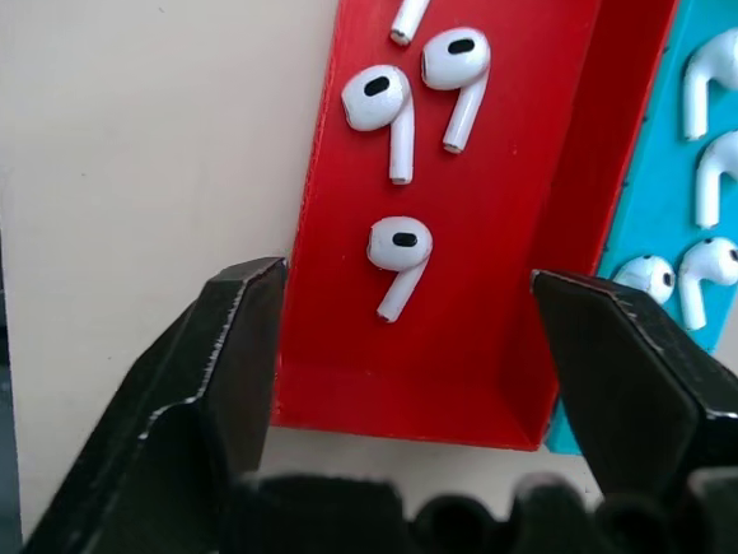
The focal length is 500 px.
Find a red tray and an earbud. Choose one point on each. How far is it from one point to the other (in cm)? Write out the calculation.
Red tray: at (575, 15), depth: about 13.5 cm
Earbud: at (456, 57), depth: about 12.2 cm
Difference in the image plane: about 3.8 cm
Depth difference = 13.5 - 12.2 = 1.3 cm
Straight-line distance = sqrt(difference in the image plane^2 + depth difference^2) = sqrt(3.8^2 + 1.3^2) = 4.0 cm
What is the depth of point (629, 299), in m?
0.08
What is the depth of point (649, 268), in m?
0.15
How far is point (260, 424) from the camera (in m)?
0.08
